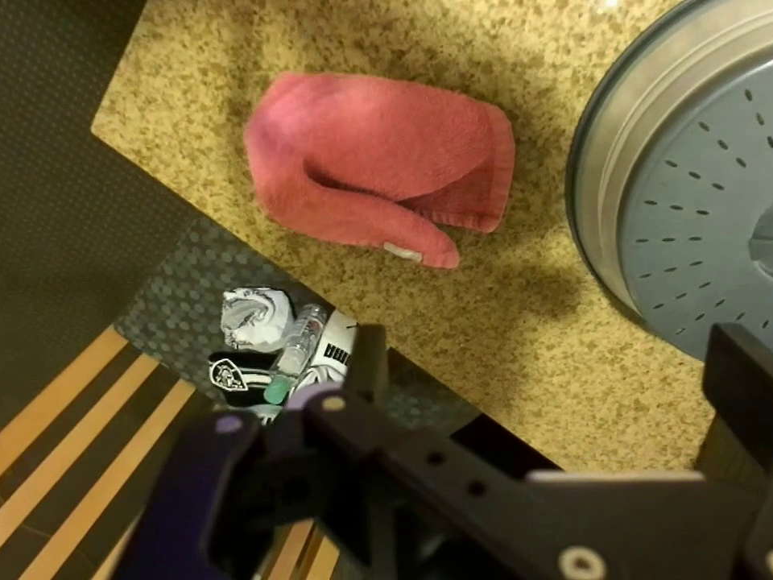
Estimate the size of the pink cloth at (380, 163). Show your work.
True span ≈ 17.9 cm
Edge pixels: (245, 131), (507, 194)
Apparent span = √((507 − 245)² + (194 − 131)²) = 269 px
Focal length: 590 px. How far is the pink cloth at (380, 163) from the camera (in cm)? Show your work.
Depth = focal length × true span / apparent span = 590 × 17.9 / 269 = 39.3 cm
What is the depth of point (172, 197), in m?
1.516
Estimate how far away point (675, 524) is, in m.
0.087
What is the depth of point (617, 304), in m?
0.464
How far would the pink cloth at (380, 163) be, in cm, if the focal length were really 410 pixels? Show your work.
Depth = focal length × true span / apparent span = 410 × 17.9 / 269 = 27.3 cm
